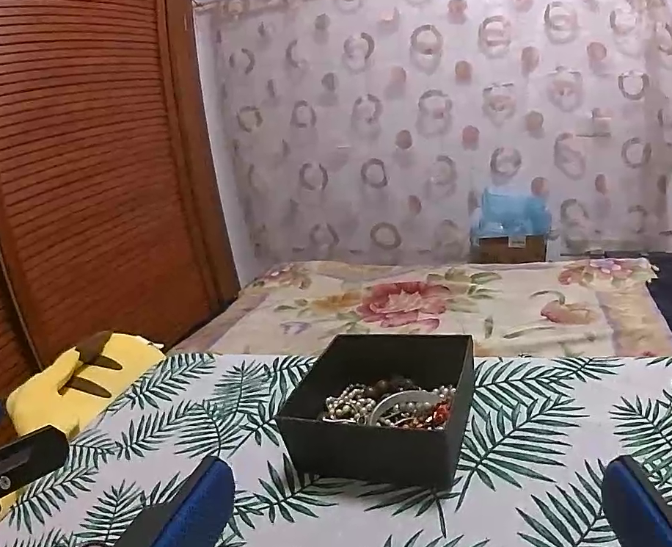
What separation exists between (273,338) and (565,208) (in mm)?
1528

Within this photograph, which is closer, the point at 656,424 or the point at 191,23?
the point at 656,424

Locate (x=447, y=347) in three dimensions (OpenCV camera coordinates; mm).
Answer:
(96, 64, 379)

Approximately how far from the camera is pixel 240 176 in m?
2.435

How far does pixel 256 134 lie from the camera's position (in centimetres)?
232.5

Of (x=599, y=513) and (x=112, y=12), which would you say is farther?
(x=112, y=12)

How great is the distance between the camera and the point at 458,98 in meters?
1.963

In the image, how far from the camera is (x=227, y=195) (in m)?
2.443

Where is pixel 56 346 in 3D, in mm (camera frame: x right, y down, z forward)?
(-671, 140, 912)

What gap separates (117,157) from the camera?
1.136 meters

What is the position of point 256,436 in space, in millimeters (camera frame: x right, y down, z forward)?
(-77, 146, 392)

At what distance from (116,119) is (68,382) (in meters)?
0.759

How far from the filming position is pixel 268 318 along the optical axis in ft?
4.258

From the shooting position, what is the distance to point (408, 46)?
1.949 metres

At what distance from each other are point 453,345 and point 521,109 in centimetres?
187.6

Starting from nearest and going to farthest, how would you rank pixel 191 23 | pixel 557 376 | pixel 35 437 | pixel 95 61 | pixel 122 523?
1. pixel 35 437
2. pixel 122 523
3. pixel 557 376
4. pixel 95 61
5. pixel 191 23

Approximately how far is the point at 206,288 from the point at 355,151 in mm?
1084

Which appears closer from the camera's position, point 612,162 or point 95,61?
point 95,61

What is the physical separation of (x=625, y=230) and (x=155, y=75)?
81.21 inches

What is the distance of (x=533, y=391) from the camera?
0.363 m

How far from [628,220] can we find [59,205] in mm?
2220

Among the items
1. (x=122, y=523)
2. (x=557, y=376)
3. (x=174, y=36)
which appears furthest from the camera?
(x=174, y=36)

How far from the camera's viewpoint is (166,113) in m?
1.329
